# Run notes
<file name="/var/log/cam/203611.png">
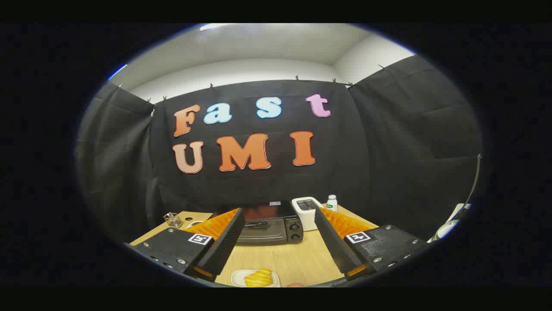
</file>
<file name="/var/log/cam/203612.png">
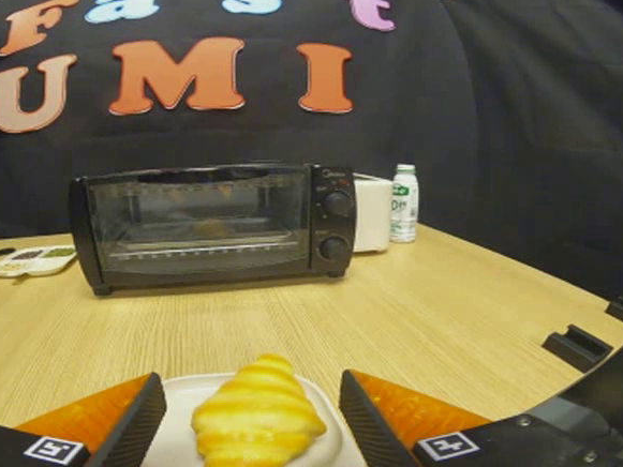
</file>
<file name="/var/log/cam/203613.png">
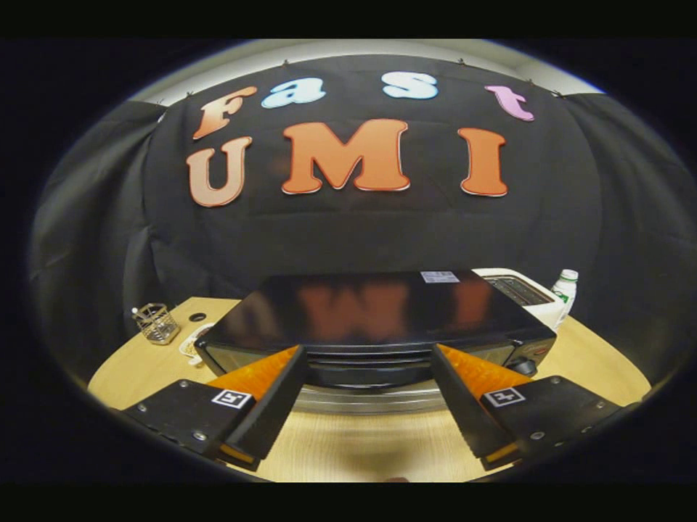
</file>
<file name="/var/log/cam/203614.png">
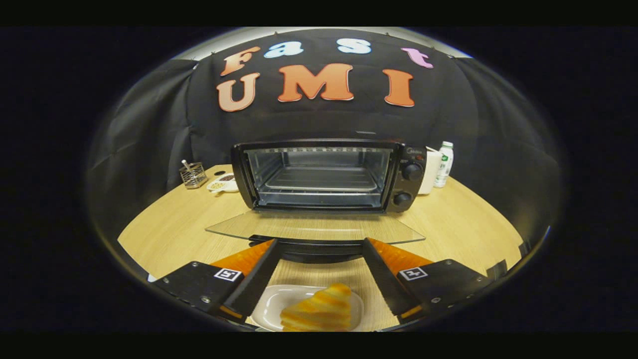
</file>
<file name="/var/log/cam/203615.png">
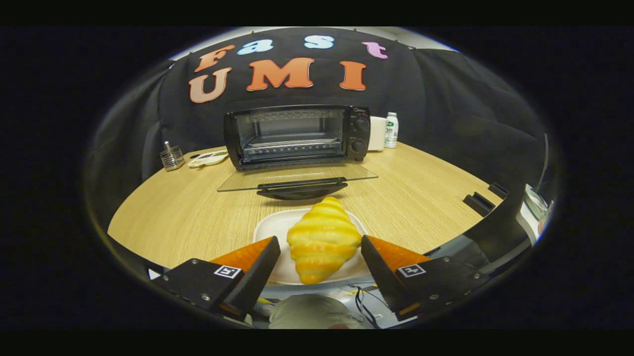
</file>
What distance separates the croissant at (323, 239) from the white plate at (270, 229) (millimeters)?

111

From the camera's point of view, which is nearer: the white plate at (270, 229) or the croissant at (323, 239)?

croissant

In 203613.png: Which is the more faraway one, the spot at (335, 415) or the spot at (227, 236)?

spot at (227, 236)

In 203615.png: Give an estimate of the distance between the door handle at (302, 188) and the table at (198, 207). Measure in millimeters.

218

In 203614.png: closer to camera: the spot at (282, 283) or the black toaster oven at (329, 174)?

spot at (282, 283)

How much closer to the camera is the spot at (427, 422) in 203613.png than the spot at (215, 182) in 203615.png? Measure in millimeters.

109

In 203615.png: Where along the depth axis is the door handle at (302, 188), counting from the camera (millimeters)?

262

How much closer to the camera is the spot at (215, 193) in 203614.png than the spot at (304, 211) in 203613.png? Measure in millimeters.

245

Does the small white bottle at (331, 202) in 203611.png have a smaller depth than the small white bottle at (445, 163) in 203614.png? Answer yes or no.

No.

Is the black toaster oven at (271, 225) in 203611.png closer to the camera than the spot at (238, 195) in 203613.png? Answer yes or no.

Yes.

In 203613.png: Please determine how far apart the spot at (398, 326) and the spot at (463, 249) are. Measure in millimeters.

575

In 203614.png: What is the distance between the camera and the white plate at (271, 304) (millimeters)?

155

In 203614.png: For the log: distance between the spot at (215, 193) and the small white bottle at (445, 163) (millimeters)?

772

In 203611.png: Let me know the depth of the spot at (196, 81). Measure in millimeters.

1110

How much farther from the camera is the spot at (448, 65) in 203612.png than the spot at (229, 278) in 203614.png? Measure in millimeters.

938

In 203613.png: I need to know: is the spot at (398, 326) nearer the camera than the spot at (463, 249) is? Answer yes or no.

Yes.

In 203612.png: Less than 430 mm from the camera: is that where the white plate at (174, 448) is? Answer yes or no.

Yes.

